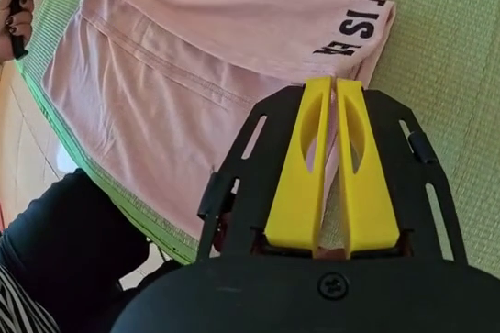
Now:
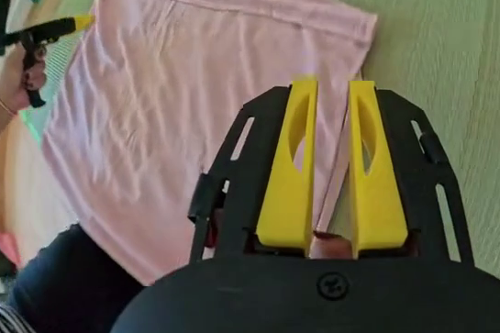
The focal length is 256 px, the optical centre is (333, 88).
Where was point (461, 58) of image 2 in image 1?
[475, 26]
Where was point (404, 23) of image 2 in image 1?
out of view
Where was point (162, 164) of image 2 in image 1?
[174, 107]
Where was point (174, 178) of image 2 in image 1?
[186, 121]
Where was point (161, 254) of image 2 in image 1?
[163, 202]
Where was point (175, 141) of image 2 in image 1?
[190, 84]
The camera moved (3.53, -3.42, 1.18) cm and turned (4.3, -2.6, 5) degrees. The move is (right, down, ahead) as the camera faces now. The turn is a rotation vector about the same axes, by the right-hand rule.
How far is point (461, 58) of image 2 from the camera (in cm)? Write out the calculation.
Match in image 1: (475, 26)
Lens distortion: too large to triangulate
Depth by eye ~ 25.0 cm
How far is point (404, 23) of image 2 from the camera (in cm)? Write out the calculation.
Match in image 1: out of view, so can't triangulate
Depth by eye ~ 27.1 cm
